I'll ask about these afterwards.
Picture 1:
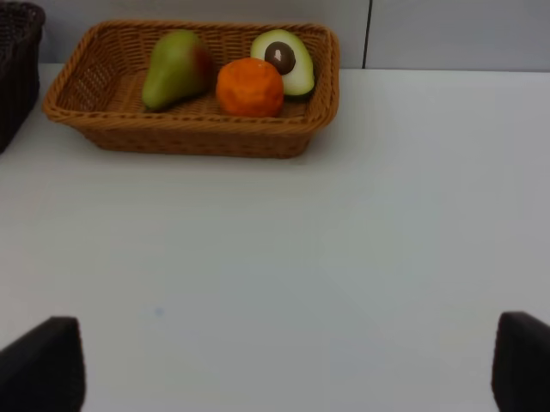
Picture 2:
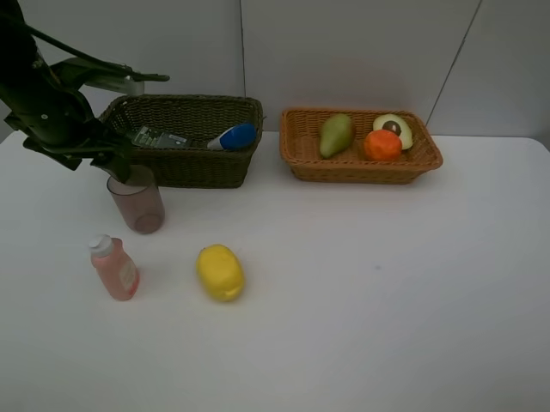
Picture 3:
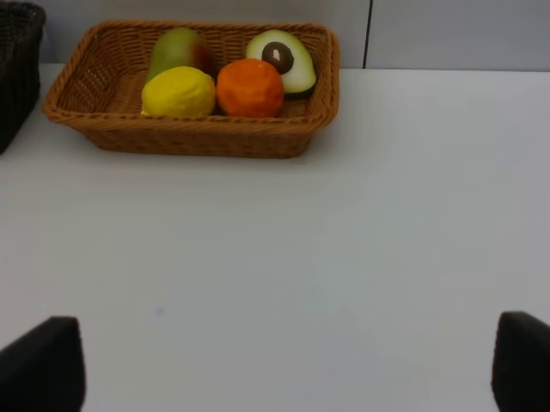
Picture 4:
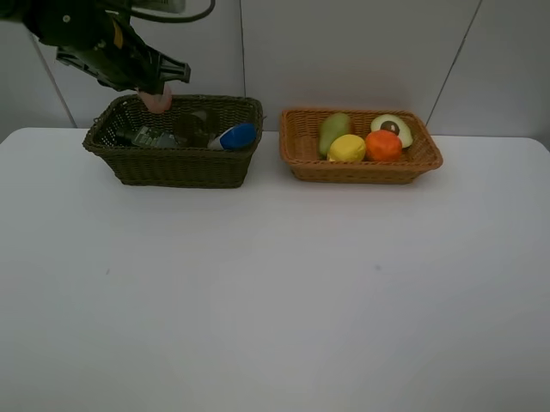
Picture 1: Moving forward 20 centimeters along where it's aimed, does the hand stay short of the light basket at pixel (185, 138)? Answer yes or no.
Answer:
yes
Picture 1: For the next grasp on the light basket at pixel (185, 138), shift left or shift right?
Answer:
left
